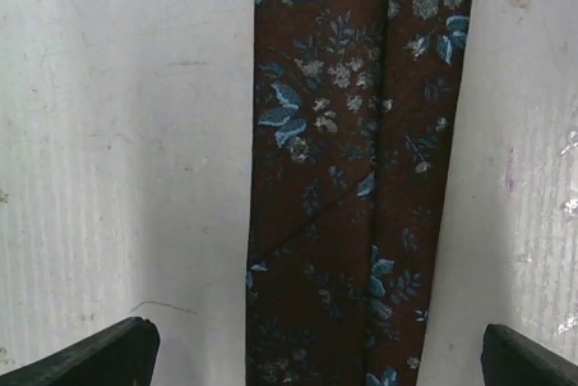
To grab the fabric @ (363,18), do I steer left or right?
right
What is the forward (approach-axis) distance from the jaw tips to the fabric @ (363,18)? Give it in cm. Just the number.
5.1
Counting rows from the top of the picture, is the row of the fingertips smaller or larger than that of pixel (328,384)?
smaller
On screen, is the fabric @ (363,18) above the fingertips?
yes
